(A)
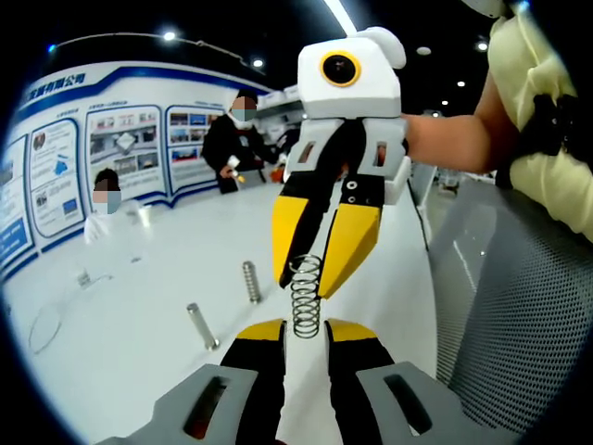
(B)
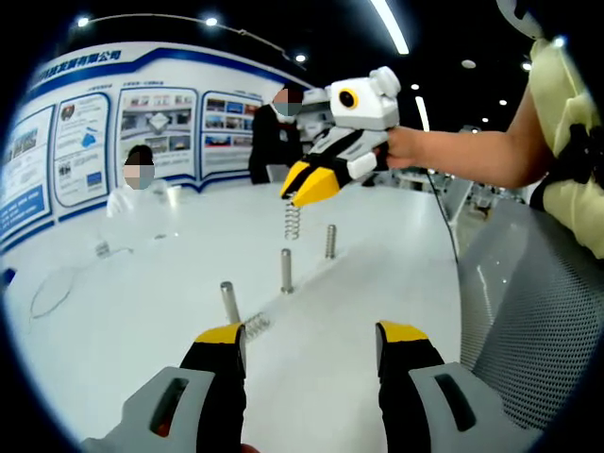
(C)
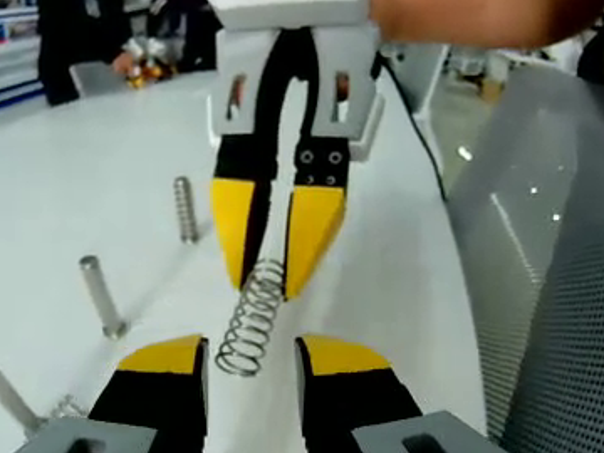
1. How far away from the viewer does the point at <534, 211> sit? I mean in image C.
23.8 cm
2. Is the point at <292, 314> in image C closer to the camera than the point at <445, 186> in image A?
yes
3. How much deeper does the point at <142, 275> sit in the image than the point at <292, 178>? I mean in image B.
3.7 cm
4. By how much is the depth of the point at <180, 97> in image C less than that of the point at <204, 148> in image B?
102.5 cm
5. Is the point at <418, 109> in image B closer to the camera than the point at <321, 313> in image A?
no
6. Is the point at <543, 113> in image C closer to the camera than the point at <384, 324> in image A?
no
